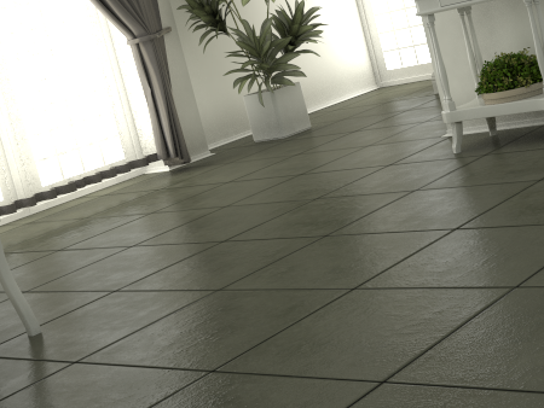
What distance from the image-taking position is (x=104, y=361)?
10.7 feet

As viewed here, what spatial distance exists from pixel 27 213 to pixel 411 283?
4301 millimetres

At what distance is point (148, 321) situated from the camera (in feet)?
11.7

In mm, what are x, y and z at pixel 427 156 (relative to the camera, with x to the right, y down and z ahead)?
(784, -241, 5351)

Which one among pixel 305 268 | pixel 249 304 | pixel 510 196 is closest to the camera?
pixel 249 304

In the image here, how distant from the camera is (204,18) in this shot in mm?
7604

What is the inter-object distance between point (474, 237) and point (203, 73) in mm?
4963

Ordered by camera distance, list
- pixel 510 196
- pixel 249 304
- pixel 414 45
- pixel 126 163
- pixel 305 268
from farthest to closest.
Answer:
pixel 414 45, pixel 126 163, pixel 510 196, pixel 305 268, pixel 249 304

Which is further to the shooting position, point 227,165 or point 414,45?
point 414,45

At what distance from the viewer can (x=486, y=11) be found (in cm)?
545

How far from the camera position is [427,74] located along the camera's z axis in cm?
930

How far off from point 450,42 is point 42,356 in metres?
3.06

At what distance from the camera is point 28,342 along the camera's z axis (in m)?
3.72

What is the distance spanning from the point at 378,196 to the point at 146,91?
2.92 metres

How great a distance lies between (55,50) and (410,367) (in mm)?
4891

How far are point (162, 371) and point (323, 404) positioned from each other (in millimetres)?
702

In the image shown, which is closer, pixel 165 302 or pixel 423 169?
pixel 165 302

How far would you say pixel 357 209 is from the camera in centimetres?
449

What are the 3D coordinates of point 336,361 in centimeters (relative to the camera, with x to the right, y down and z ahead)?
(16, 39, 270)

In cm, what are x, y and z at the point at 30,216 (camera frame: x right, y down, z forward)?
(-153, 7, 696)

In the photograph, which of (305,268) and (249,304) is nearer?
(249,304)

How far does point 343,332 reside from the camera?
9.54ft

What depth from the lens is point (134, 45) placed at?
7.09 meters
